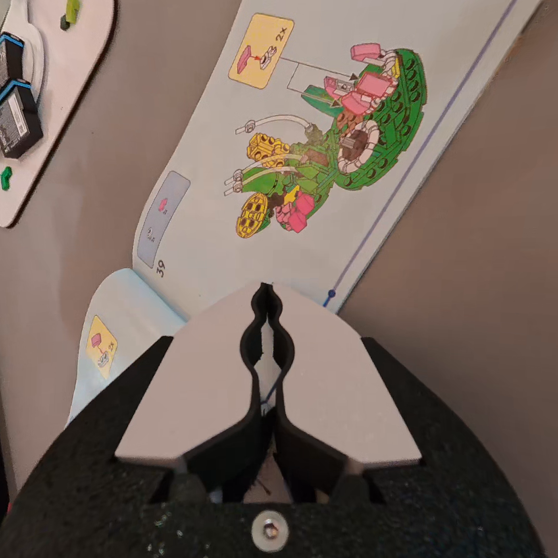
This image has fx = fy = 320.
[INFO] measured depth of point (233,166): 0.17 m
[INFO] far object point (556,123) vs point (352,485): point (556,123)
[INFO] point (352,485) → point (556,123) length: 0.12 m
